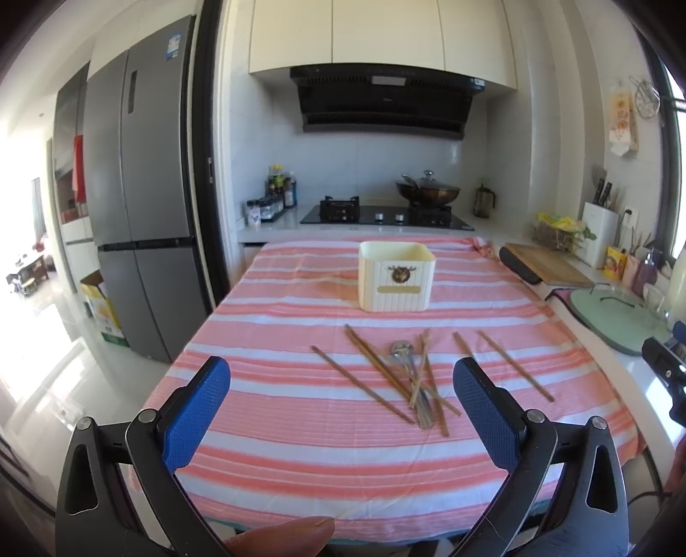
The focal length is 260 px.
Checking: how far is the fridge at (141, 214) from my camera right now, in mm? No need to be exact. Tell me briefly. About 949 millimetres.
Which is nearer to us in this shot, the metal spoon at (403, 349) or the spot at pixel (259, 380)? Answer in a sentence. The spot at pixel (259, 380) is nearer.
Which one's further back, the cream utensil box at (396, 280) or the spot at pixel (516, 204)? Tell me briefly. The spot at pixel (516, 204), I'd say.
If I'm looking through this camera, how far away is the pink striped tablecloth at (300, 428), in mm? No need to be exact. Answer in a sentence. It's roughly 324 millimetres from the lens.
Find the depth of the spot at pixel (364, 434). Use mm. No need to be exact. Tell me briefly. Depth: 315 millimetres.
how far apart the spot at pixel (259, 380) and the cream utensil box at (396, 280)
Use mm. No need to be exact. Tell me briefly. Close to 339 millimetres.
How much more depth does the spot at pixel (460, 310) have than the spot at pixel (487, 464), in mm? No need to be exact. Answer in a sentence. That's about 343 millimetres.
